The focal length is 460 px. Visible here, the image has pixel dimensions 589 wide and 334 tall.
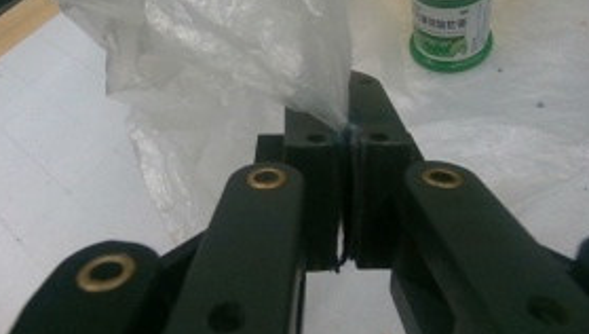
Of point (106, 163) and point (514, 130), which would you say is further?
point (106, 163)

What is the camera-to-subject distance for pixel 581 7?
21.3cm

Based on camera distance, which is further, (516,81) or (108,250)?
(516,81)

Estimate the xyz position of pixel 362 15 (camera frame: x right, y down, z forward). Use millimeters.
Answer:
(37, -82, 244)

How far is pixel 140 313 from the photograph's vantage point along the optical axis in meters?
0.06

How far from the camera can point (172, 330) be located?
0.167 feet

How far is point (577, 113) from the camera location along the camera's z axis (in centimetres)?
18.3

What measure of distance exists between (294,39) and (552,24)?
0.546 feet

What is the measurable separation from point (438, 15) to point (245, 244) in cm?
16.0

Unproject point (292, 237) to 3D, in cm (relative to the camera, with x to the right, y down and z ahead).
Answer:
(0.0, 1.0, 6.6)

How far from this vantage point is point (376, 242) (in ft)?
0.30

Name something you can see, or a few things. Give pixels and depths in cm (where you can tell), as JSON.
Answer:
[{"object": "film", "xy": [218, 3]}, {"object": "green label", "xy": [446, 24], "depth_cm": 19.1}]

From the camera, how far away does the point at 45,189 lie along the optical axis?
0.23 m

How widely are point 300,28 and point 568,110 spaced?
136 millimetres

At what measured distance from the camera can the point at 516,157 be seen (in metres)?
0.18

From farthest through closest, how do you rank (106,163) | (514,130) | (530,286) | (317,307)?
(106,163)
(514,130)
(317,307)
(530,286)

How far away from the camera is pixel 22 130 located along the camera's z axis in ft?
0.86
